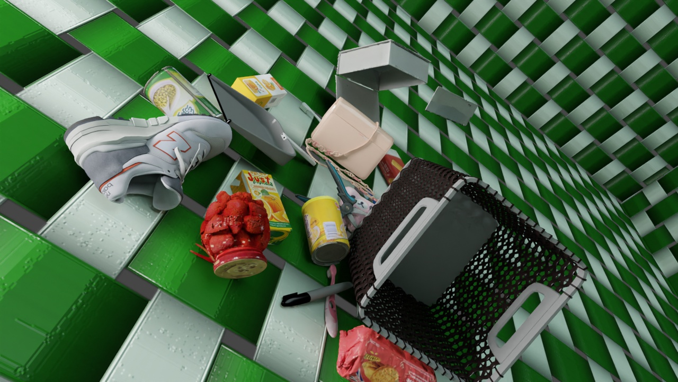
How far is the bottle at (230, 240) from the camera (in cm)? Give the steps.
Edges: (223, 190), (223, 278)
True size ≈ 12.0 cm
Apparent size = 278 - 190 = 88 px
Focal length ≈ 490 px
Distance from the camera = focal length · true size / apparent size = 490 · 12.0 / 88 = 66.8 cm
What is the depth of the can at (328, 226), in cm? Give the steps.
Edges: (317, 196), (334, 264)
True size ≈ 11.9 cm
Apparent size = √((334 - 317)² + (264 - 196)²) = 70 px
Distance from the camera = focal length · true size / apparent size = 490 · 11.9 / 70 = 83.3 cm
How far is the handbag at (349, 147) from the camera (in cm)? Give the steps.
Edges: (305, 145), (373, 192)
True size ≈ 17.1 cm
Apparent size = √((373 - 305)² + (192 - 145)²) = 83 px
Distance from the camera = focal length · true size / apparent size = 490 · 17.1 / 83 = 101.0 cm
